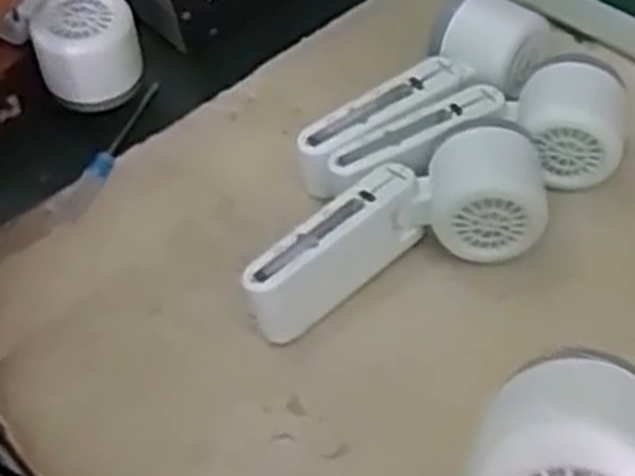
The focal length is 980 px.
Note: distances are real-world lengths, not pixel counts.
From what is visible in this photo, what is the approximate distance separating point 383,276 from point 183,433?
12.6 cm

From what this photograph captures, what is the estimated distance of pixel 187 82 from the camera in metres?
0.64

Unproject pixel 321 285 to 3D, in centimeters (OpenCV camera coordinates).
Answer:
(0.3, 2.3, 48.0)

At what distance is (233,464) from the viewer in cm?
44.1

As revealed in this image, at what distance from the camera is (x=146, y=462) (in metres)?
0.45

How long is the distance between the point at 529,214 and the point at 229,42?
26.4 centimetres

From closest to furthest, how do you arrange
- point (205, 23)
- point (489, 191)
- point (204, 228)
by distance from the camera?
point (489, 191) → point (204, 228) → point (205, 23)

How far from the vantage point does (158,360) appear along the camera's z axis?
1.570ft

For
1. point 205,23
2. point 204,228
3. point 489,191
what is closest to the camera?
point 489,191

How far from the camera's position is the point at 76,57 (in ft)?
1.84

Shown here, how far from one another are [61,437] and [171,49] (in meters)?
0.28

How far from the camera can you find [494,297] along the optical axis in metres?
0.49

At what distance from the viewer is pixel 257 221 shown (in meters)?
0.54

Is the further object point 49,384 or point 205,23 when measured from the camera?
point 205,23

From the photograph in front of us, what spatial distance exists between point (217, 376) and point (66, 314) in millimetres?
90

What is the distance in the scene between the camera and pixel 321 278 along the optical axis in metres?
0.48

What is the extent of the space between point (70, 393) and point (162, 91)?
230 mm

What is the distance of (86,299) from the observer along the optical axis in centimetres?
51.2

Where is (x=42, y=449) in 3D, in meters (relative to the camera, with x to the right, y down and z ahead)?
(-0.122, 0.094, 0.457)

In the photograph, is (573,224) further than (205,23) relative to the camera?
No

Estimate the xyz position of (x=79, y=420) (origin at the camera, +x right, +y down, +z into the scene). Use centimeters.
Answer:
(-10.7, 8.2, 46.1)

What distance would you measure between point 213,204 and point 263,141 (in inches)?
2.29
